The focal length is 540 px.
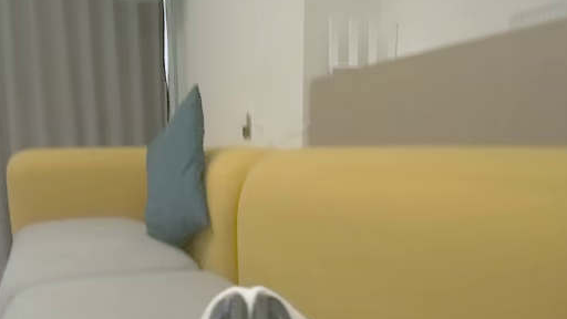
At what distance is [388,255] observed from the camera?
0.826 metres

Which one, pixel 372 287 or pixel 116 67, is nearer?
pixel 372 287

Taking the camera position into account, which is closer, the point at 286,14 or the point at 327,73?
the point at 327,73

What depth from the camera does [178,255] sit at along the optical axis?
1.616m

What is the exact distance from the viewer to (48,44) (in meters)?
3.274

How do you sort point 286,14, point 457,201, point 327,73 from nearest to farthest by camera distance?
1. point 457,201
2. point 327,73
3. point 286,14

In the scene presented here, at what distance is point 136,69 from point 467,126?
2714 millimetres

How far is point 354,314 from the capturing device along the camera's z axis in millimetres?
893

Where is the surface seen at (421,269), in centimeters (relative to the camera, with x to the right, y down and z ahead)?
(19.2, 15.4, 75.4)

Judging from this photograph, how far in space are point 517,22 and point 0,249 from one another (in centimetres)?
303.2

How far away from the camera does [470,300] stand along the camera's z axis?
26.03 inches

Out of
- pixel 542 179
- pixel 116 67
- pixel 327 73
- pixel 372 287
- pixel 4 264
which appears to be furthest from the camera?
pixel 116 67

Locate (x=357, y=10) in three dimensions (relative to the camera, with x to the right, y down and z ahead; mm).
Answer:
(228, -459, 1842)

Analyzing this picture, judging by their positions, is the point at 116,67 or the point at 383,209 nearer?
the point at 383,209

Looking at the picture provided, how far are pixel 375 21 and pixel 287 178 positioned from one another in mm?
854

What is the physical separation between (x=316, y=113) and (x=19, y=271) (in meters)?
1.001

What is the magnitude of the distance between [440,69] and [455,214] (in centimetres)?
59.3

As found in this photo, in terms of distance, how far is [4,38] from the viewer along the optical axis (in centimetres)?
317.8

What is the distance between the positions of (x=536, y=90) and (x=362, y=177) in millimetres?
340

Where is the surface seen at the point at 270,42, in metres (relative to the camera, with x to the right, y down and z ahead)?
(-0.049, -0.405, 2.035)

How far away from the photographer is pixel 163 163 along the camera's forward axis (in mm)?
1782

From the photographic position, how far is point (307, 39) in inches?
70.41

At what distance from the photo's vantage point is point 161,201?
68.41 inches
